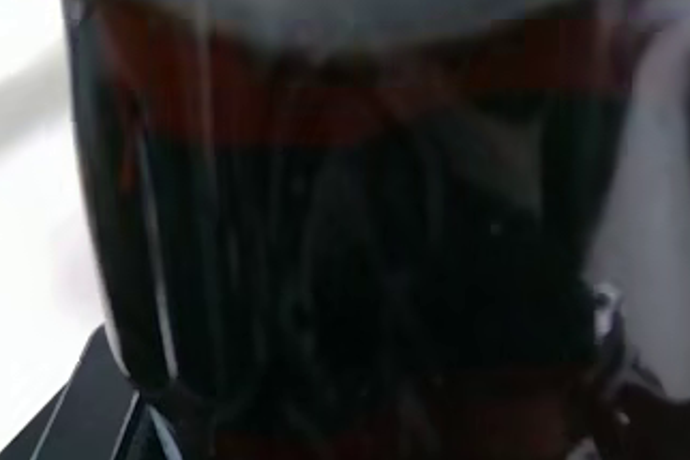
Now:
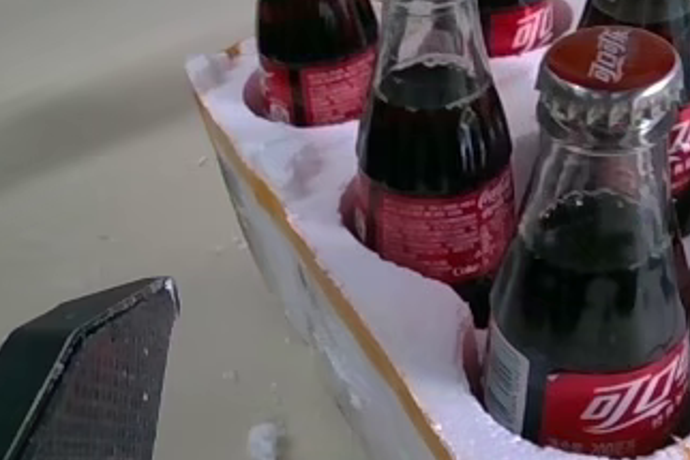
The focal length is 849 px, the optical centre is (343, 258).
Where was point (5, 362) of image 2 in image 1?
on the gripper
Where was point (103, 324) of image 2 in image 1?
on the gripper
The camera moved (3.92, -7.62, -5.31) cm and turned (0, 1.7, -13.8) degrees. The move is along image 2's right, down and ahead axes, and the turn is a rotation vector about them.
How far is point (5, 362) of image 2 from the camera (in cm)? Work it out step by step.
In image 1: it moves with the camera, so can't triangulate
Depth ~ 7.5 cm
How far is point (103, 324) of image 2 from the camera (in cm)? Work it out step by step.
In image 1: it moves with the camera, so can't triangulate
Depth ~ 8.1 cm
